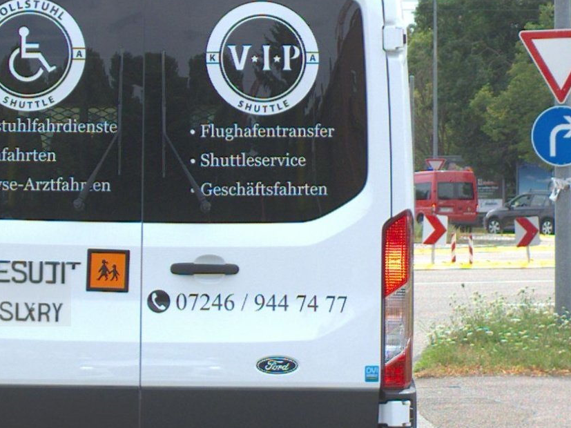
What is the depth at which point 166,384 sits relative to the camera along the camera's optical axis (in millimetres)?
7914

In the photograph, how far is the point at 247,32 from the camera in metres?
8.03

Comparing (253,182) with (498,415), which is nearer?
(253,182)

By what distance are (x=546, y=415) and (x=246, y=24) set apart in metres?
8.41

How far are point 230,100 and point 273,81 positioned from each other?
191mm

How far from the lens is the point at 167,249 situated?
7.96m

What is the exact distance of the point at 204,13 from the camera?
26.4 feet

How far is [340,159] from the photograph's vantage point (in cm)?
835

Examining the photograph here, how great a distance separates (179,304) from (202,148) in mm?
529

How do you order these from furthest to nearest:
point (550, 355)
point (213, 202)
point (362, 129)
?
point (550, 355) > point (362, 129) > point (213, 202)

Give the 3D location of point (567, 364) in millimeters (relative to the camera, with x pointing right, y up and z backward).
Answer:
(2371, -1257, -19954)

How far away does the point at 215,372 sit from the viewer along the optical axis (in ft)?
26.0

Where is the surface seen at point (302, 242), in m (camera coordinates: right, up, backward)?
(0.06, -0.10, -7.98)

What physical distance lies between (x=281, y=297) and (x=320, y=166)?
47cm

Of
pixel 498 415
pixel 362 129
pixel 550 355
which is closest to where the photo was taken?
pixel 362 129

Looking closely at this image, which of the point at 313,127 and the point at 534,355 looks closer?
the point at 313,127

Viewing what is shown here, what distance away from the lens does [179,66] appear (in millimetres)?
7982

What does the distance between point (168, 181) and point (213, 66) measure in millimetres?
415

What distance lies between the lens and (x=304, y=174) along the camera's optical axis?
26.4 ft

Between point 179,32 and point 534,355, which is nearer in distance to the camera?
point 179,32

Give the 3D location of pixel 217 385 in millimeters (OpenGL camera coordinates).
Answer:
(-229, -571, -7928)

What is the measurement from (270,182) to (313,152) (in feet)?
0.83

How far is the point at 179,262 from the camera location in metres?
7.97
